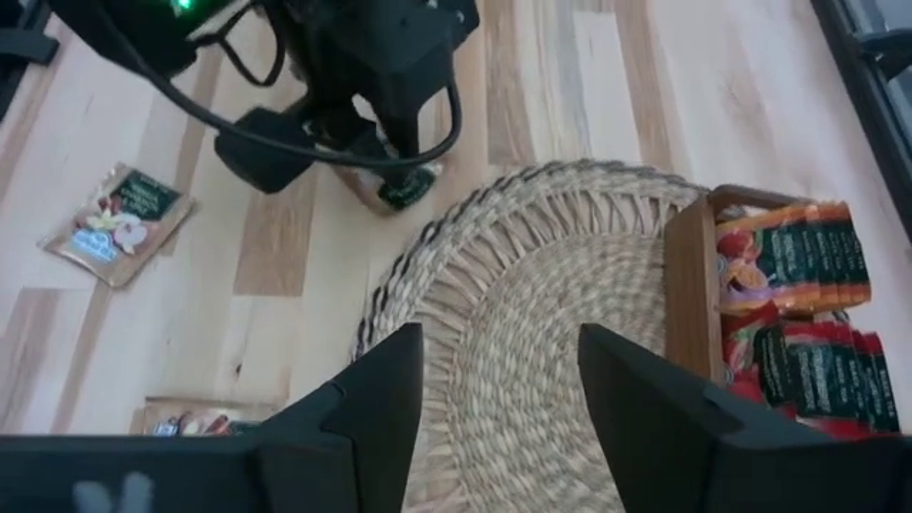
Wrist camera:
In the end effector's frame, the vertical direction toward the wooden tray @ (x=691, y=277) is down.
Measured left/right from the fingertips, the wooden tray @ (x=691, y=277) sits 145 millimeters to the right.
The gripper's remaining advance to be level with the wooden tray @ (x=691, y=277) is 186 millimeters.
